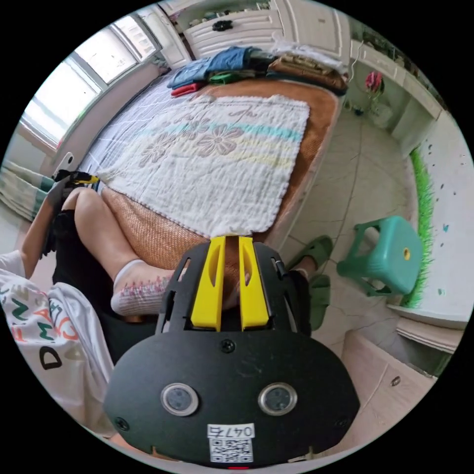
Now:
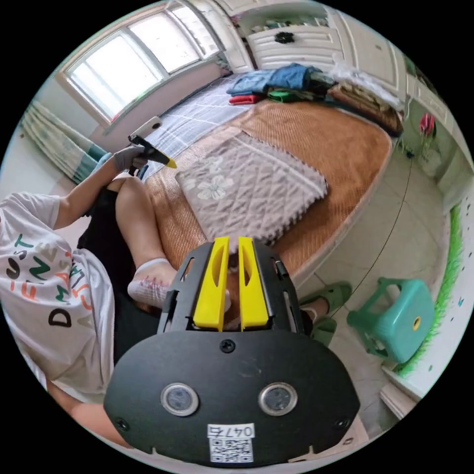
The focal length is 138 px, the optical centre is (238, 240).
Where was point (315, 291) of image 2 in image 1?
[298, 253]
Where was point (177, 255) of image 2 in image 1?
[151, 250]
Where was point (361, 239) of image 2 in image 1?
[327, 195]
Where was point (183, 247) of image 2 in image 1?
[155, 240]
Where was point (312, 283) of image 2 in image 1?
[292, 246]
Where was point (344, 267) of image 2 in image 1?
[318, 224]
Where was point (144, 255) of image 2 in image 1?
[116, 262]
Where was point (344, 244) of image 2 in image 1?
[312, 204]
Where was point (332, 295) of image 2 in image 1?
[315, 251]
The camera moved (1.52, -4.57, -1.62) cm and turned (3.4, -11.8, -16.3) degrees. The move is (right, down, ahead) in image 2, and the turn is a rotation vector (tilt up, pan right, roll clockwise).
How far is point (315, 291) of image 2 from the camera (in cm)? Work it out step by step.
In image 1: (298, 253)
Lens distortion: too large to triangulate
Depth ≈ 65.2 cm
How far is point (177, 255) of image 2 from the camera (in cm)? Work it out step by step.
In image 1: (151, 250)
Lens distortion: too large to triangulate
Depth ≈ 33.6 cm
